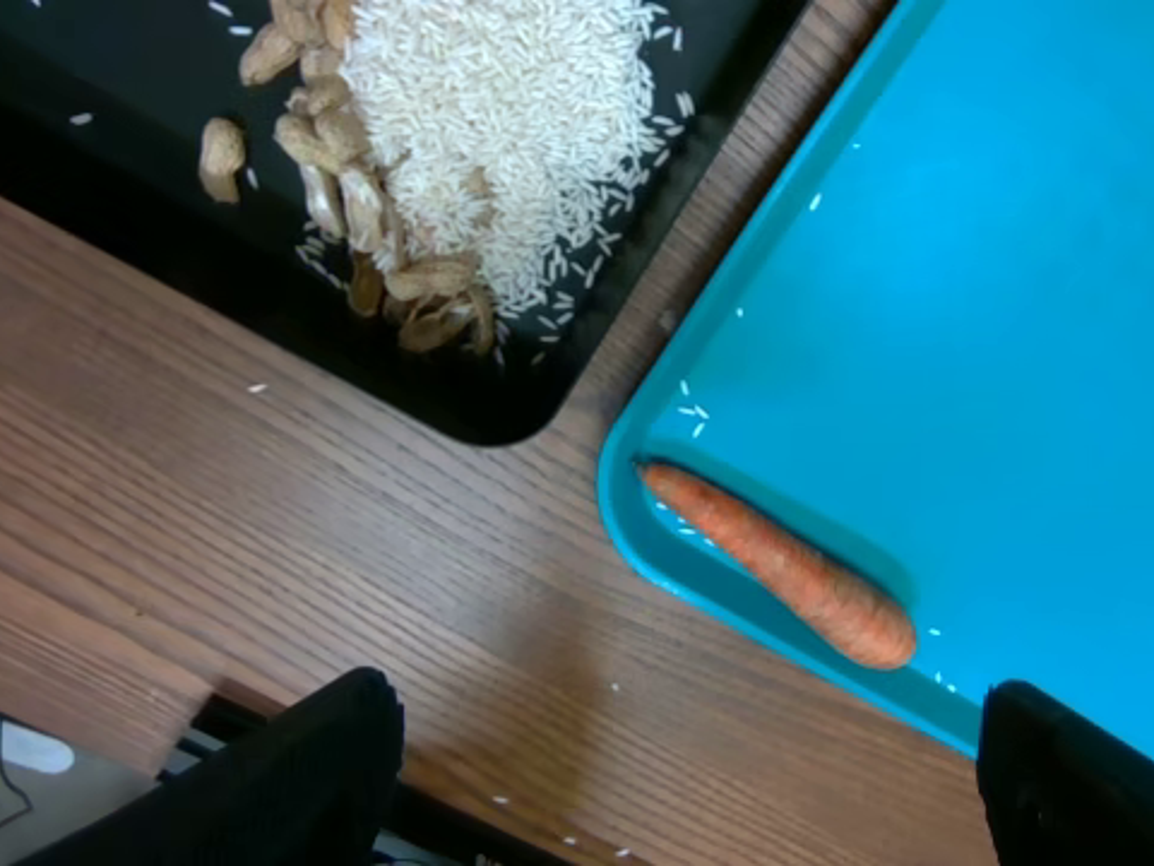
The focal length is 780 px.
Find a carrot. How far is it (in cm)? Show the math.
Location: (782, 566)
Endpoints: (657, 462), (909, 658)
Apparent size = √((909 - 657)² + (658 - 462)²) = 319 px
True size ≈ 12.2 cm
Depth = focal length · true size / apparent size = 780 · 12.2 / 319 = 29.8 cm
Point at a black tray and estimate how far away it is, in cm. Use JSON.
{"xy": [90, 99], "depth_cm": 23.7}
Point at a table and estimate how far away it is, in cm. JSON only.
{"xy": [210, 556], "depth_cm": 30.1}
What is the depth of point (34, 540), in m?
0.295
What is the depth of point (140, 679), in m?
0.321
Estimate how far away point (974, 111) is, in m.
0.247
